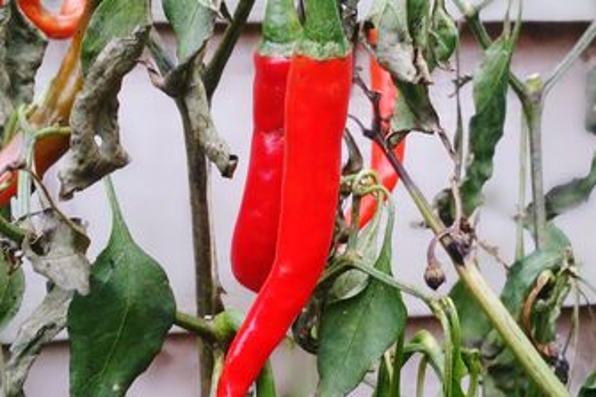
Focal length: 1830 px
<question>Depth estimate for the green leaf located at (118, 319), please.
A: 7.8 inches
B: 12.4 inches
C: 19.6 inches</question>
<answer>C</answer>
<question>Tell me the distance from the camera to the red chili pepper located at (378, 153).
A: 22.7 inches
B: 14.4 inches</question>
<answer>A</answer>
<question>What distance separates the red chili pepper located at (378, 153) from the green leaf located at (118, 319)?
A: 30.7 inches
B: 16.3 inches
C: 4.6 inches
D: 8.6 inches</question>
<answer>C</answer>
